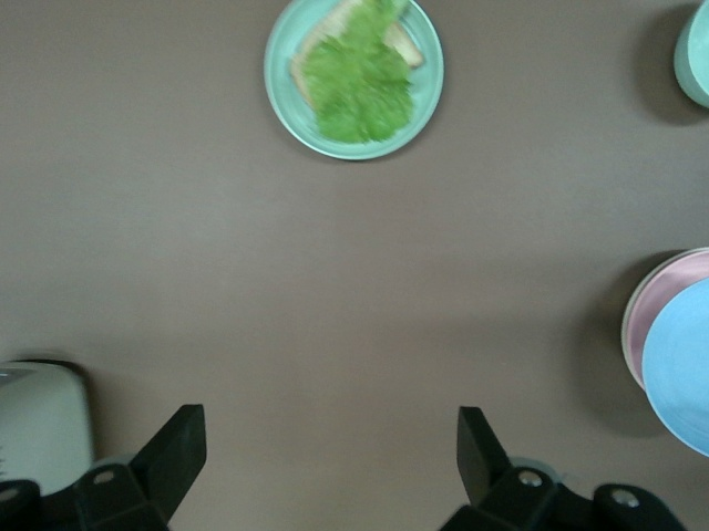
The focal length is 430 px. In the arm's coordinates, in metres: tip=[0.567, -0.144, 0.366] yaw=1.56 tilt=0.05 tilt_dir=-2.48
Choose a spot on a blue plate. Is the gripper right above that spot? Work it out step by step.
Blue plate: at (427, 89)
Spot straight below the gripper: (359, 307)
Offset right in the image ≈ 0.082 m
Offset up in the image ≈ 0.251 m
Image right, in the arm's axes = (cos(yaw), sin(yaw)) = (cos(1.56), sin(1.56)) = (0.011, 1.000)
Image up, in the arm's axes = (-sin(yaw), cos(yaw)) = (-1.000, 0.011)
Move = offset right × image right + offset up × image up = 0.082 × (0.011, 1.000) + 0.251 × (-1.000, 0.011) = (-0.250, 0.085) m
Target = tip + move = (0.567, -0.144) + (-0.250, 0.085) = (0.317, -0.059) m
Length of the move = √((-0.250)² + 0.085²) = 0.264 m
Lined up (within 0.02 m)? 0.264 ≥ 0.02, so no
